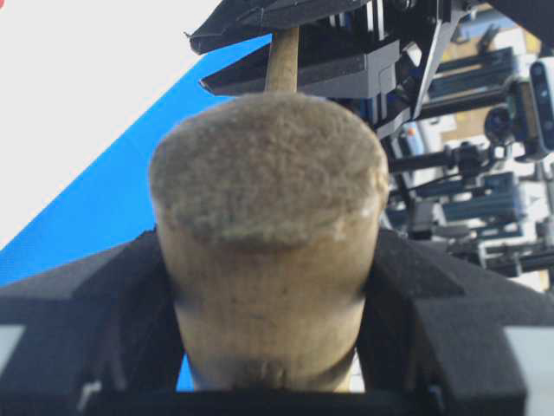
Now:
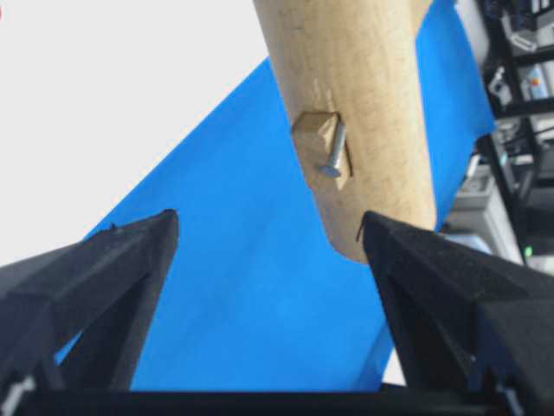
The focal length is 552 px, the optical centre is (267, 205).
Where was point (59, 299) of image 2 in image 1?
on the gripper
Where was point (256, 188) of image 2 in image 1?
hidden
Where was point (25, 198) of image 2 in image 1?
out of view
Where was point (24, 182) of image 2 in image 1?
out of view
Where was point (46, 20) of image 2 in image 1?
out of view
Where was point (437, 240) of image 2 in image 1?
on the gripper
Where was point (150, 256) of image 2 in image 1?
on the gripper
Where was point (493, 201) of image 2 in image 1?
hidden
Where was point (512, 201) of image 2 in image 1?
hidden
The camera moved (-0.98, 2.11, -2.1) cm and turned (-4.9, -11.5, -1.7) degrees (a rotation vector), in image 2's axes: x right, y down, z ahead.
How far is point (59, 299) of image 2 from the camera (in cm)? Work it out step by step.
In image 1: it moves with the camera, so can't triangulate
Depth by eye ~ 9.5 cm
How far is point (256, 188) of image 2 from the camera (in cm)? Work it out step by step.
In image 1: hidden, so can't triangulate
Depth by eye ~ 40.2 cm
